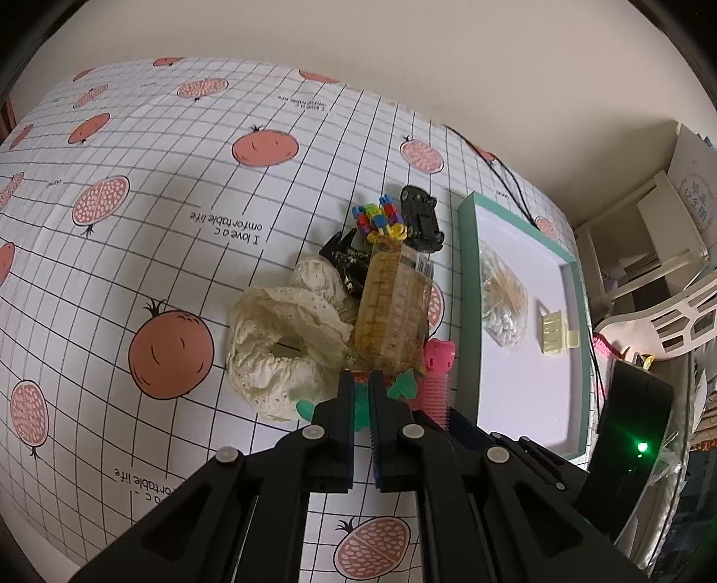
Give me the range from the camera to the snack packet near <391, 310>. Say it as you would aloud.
Sixteen centimetres
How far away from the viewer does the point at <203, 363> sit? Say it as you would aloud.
Seventeen centimetres
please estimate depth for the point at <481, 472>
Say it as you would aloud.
Six centimetres
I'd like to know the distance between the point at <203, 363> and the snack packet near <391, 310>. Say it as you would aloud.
Thirteen centimetres
